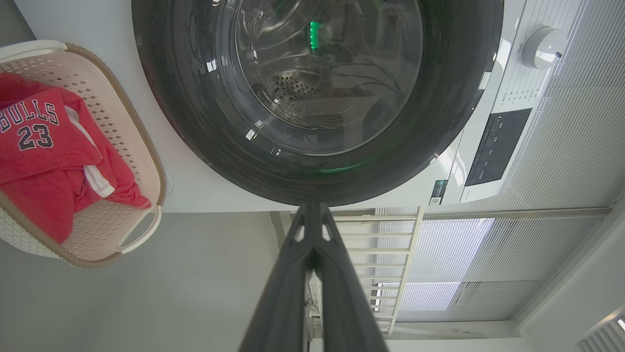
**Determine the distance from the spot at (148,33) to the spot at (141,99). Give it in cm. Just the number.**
11.8

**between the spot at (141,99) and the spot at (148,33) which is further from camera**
spot at (141,99)

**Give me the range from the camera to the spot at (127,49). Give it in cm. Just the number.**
35.3

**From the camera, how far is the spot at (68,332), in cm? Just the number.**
44.8

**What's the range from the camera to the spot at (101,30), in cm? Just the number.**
34.2

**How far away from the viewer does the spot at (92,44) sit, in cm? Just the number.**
34.9

